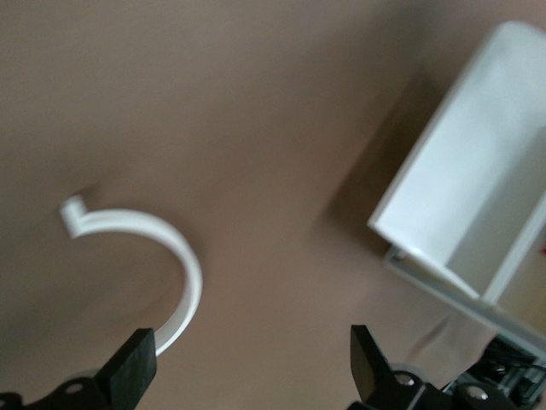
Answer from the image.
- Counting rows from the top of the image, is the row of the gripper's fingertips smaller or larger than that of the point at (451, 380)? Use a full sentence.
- The row number is smaller for the gripper's fingertips.
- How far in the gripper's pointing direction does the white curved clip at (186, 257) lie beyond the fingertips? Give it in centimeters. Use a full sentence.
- The approach-axis offset between the TCP and the white curved clip at (186, 257) is 16.9 cm.
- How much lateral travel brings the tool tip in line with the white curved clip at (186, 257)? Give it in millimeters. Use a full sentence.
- To be in line with the white curved clip at (186, 257), the fingertips should slide 80 mm left.
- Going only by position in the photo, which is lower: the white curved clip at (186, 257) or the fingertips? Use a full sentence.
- The fingertips are lower in the photo.
